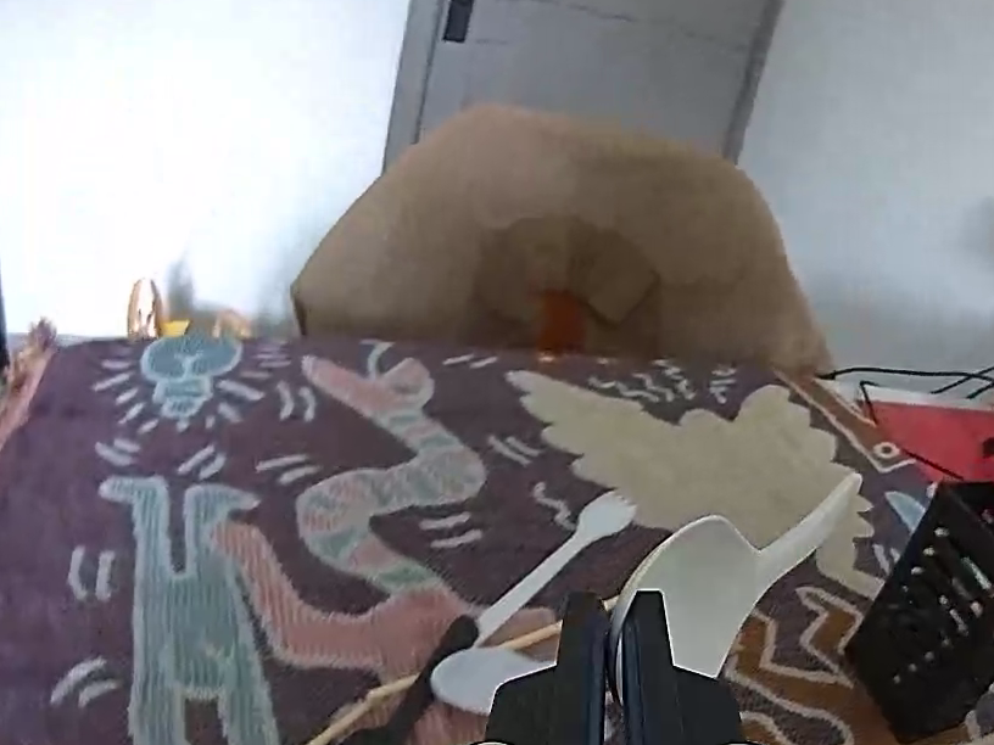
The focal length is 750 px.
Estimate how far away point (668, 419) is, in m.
0.58
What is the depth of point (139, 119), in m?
1.35
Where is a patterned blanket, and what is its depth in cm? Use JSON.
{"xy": [236, 545], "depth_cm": 35.7}
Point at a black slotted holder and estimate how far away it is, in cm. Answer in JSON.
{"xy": [948, 626], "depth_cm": 33.1}
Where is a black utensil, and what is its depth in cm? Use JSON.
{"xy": [387, 728], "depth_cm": 29.1}
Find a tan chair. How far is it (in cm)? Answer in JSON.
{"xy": [552, 241], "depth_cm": 79.3}
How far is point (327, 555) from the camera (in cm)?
37.0
